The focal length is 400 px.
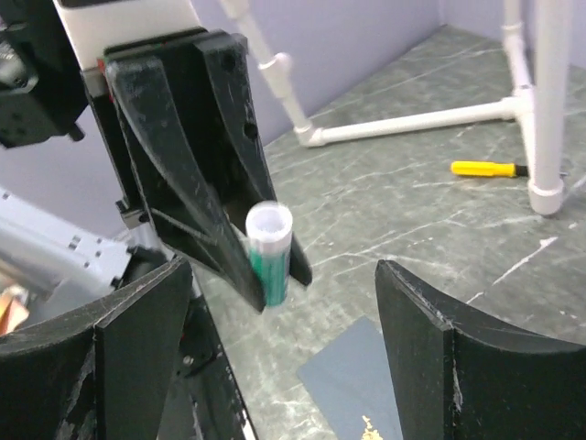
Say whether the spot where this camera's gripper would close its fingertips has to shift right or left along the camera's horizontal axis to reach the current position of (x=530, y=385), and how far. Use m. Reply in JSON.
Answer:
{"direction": "right", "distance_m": 0.034}

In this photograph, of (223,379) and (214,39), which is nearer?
(214,39)

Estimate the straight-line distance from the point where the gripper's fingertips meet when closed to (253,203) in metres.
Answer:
0.06

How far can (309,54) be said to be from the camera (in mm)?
776

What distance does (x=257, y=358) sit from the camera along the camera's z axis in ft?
1.75

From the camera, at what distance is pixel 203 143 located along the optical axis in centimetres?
19.1

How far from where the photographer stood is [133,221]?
0.22 meters

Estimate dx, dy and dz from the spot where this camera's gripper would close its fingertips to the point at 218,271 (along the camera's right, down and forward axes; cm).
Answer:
(-3.5, 0.8, 5.5)

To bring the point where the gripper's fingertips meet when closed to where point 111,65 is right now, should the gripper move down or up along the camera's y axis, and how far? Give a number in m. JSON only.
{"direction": "up", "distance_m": 0.080}

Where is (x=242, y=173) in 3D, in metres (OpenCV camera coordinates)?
(-0.025, -0.022, 0.194)

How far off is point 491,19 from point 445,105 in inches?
8.49

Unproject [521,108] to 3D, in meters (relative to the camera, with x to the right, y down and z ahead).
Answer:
(0.339, -0.165, 0.580)

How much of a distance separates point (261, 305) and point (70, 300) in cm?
70.0

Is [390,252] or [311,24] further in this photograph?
[311,24]

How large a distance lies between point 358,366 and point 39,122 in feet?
1.32

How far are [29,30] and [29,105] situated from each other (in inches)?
1.79

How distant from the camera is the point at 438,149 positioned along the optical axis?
635 millimetres

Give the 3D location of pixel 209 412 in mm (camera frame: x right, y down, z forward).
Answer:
(-108, 246, 511)

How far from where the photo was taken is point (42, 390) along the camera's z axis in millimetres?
64

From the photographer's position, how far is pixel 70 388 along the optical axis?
72 millimetres

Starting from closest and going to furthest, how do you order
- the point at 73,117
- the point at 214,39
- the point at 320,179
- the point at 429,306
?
the point at 429,306, the point at 214,39, the point at 73,117, the point at 320,179

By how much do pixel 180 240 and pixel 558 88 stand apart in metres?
0.36

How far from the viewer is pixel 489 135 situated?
2.005 feet

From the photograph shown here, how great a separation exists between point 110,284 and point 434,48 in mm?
745

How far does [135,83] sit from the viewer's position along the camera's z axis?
16.4cm

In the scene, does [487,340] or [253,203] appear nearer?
[487,340]

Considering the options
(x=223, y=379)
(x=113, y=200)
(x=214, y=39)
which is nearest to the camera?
(x=214, y=39)
